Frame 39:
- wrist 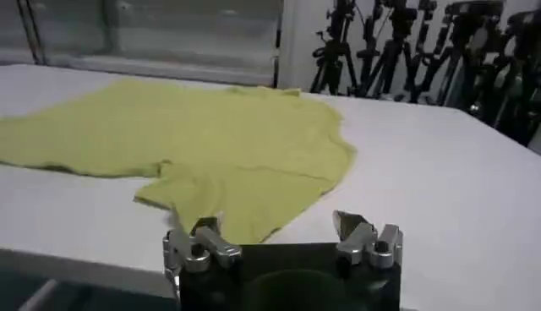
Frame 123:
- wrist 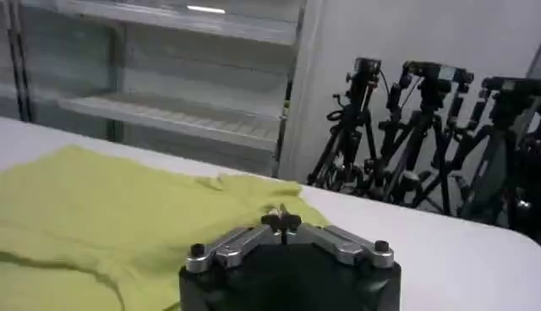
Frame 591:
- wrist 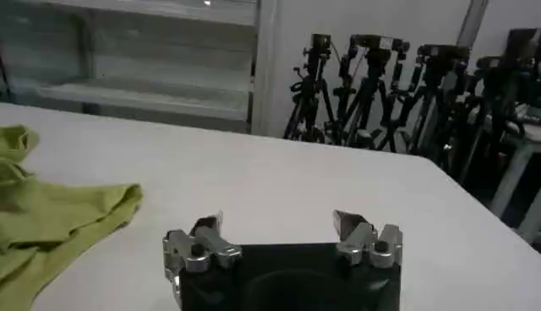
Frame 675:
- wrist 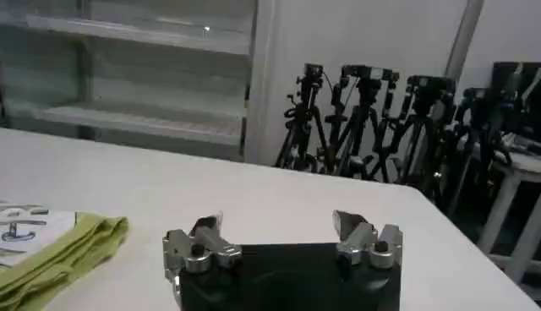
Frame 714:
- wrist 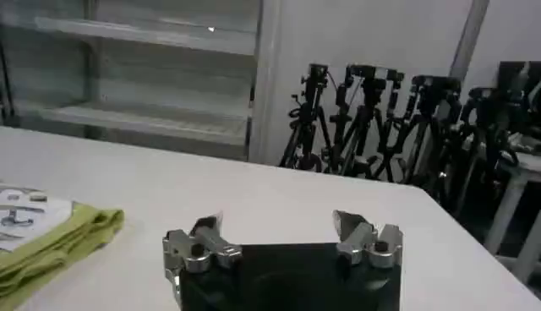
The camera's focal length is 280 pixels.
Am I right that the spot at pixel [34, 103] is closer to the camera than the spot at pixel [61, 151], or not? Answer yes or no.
No

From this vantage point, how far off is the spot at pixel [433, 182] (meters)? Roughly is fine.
1.20 metres

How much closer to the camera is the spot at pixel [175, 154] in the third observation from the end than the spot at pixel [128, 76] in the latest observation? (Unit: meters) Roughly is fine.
0.94 metres

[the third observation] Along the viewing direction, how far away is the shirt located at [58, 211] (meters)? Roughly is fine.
0.35 metres

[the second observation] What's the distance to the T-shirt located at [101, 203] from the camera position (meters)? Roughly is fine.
0.38 metres

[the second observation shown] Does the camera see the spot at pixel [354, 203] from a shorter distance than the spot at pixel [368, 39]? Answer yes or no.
Yes

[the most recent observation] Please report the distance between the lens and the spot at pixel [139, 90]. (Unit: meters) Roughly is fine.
1.51 metres

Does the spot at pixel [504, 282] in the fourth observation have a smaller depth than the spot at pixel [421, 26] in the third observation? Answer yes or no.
Yes

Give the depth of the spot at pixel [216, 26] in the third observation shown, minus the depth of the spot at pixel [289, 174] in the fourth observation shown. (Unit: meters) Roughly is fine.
0.69 metres

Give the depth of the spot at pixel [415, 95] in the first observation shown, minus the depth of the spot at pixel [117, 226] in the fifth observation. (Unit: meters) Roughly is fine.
0.96 metres

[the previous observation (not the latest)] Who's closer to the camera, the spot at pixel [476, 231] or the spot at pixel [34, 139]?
The spot at pixel [34, 139]

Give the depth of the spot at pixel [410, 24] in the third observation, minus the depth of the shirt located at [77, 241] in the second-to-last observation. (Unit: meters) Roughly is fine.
1.19 metres

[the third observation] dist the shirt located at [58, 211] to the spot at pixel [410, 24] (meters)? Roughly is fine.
1.75 metres

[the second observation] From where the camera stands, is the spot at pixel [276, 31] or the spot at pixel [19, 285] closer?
The spot at pixel [19, 285]

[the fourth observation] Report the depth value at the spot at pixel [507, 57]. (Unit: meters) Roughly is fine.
1.57 metres

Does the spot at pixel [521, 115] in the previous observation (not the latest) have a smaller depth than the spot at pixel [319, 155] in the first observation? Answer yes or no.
No

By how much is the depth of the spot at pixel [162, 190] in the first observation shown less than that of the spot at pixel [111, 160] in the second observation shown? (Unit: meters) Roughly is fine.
0.22 metres

